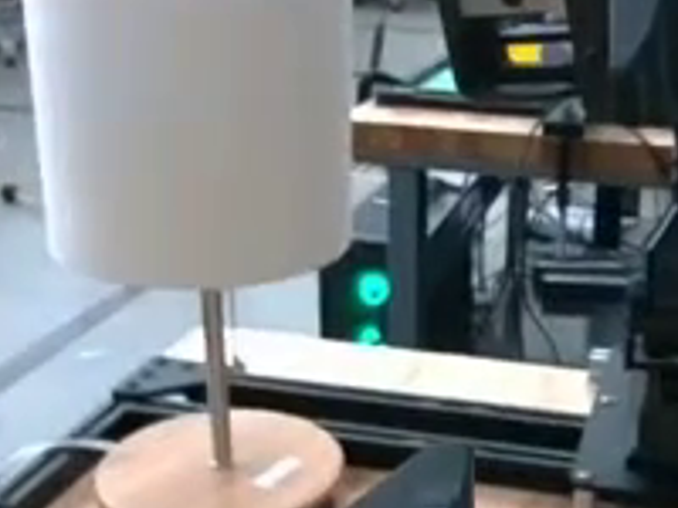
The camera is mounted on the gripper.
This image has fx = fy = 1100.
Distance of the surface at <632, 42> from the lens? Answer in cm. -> Roughly 20.0 centimeters
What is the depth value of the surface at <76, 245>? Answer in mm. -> Roughly 570 millimeters
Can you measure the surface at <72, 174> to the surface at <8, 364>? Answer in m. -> Roughly 2.544 meters
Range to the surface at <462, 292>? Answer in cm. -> Roughly 239.1 centimeters
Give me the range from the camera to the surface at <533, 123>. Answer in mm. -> Roughly 1713 millimeters
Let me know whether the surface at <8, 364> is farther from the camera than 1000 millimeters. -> Yes
